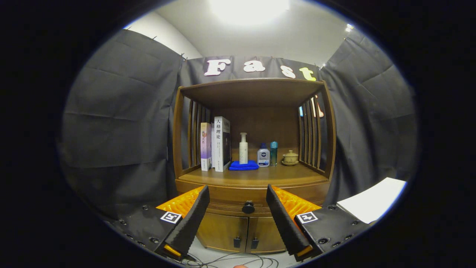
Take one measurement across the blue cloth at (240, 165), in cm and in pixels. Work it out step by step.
Physical size: about 12.8 cm
Opposite edges: (229, 166), (257, 164)
Size in the image = sqrt((257 - 229)^2 + (166 - 164)^2) = 28 px
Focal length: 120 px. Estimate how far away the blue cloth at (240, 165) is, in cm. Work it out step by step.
Distance = focal length * physical size / size in the image = 120 * 12.8 / 28 = 54.9 cm
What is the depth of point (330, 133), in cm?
31.0
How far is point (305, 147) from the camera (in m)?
0.56
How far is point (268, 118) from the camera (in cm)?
69.6
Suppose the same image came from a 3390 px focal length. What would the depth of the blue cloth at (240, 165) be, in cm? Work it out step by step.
Distance = focal length * physical size / size in the image = 3390 * 12.8 / 28 = 1549.7 cm
